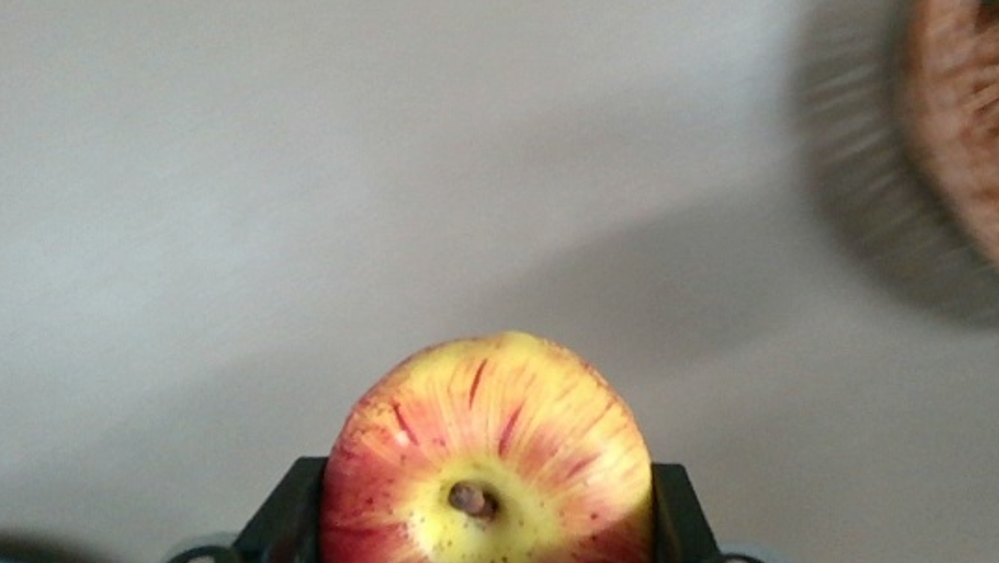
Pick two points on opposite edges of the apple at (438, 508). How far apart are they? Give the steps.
Real size ≈ 6.5 cm
Endpoints: (323, 508), (651, 508)
Size in pixels = 651 - 323 = 328 px
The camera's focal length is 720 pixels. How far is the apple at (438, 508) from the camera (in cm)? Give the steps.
Depth = focal length · real size / size in pixels = 720 · 6.5 / 328 = 14.3 cm
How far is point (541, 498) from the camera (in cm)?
13.4
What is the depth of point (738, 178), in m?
0.36
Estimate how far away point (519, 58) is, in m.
0.34
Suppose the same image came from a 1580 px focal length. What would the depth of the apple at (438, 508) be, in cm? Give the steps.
Depth = focal length · real size / size in pixels = 1580 · 6.5 / 328 = 31.3 cm
